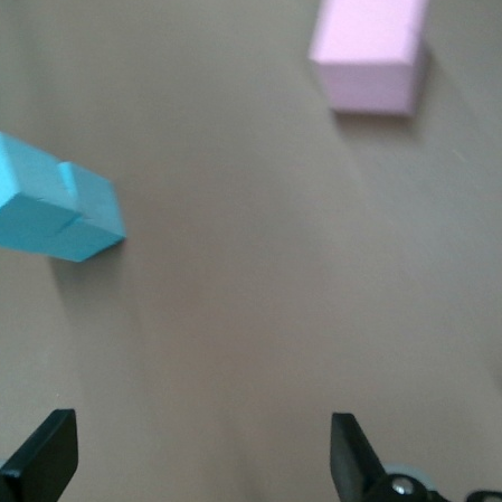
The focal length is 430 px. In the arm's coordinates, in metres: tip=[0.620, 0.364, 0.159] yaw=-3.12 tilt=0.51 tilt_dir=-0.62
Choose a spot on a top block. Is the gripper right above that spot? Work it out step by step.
Top block: pixel (366, 47)
Spot straight below the gripper: (313, 383)
Gap right in the image ≈ 0.061 m
Gap up in the image ≈ 0.212 m
Image right, in the arm's axes = (cos(yaw), sin(yaw)) = (cos(-3.12), sin(-3.12)) = (-1.000, -0.022)
Image up, in the arm's axes = (-sin(yaw), cos(yaw)) = (0.022, -1.000)
Move = gap right × image right + gap up × image up = 0.061 × (-1.000, -0.022) + 0.212 × (0.022, -1.000) = (-0.056, -0.213) m
Goal = tip + move = (0.620, 0.364) + (-0.056, -0.213) = (0.564, 0.151) m
Distance to move = √((-0.056)² + (-0.213)²) = 0.220 m
Lined up (within 0.02 m)? 0.220 ≥ 0.02, so no
